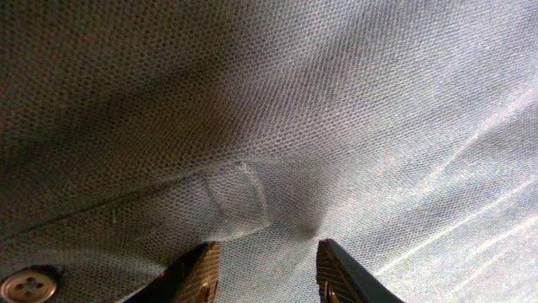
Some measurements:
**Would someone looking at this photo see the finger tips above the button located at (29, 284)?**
yes

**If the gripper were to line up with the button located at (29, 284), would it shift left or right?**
left

